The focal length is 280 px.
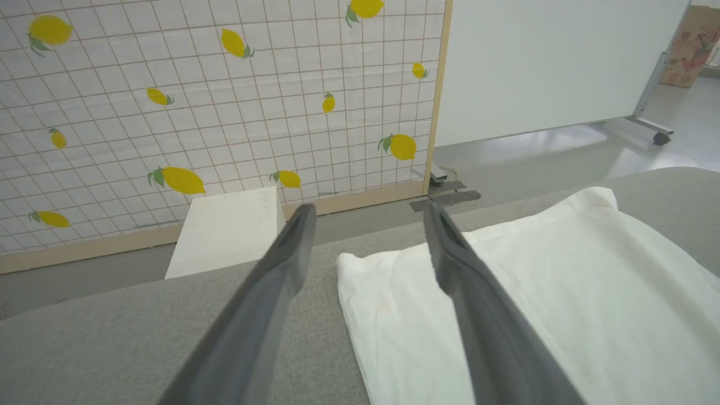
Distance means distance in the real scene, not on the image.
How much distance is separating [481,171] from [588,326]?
90.7 cm

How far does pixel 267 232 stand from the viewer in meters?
0.637

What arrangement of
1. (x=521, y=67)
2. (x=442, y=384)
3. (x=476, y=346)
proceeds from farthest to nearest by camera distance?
(x=521, y=67)
(x=442, y=384)
(x=476, y=346)

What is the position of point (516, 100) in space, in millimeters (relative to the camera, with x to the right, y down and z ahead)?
(581, -339, 1003)

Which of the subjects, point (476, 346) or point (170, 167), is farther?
point (170, 167)

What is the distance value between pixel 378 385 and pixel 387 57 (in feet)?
2.146

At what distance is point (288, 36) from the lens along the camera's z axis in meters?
0.580

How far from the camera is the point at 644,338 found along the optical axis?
0.669ft

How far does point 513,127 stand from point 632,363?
105.3cm

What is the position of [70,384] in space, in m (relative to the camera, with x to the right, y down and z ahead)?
(-0.228, 0.153, 0.203)

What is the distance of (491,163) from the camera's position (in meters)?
1.091

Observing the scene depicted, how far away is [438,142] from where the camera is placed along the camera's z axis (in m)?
1.024

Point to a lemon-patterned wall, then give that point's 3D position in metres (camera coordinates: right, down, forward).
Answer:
[169, 112], at (-0.416, -0.177, 0.605)

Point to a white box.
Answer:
[230,230]

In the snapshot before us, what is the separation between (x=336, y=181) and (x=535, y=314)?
65.0 cm

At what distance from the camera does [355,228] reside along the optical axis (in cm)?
84.6

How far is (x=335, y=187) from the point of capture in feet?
2.748

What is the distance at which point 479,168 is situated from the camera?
1.068 meters

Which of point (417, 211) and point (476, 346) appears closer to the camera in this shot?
point (476, 346)
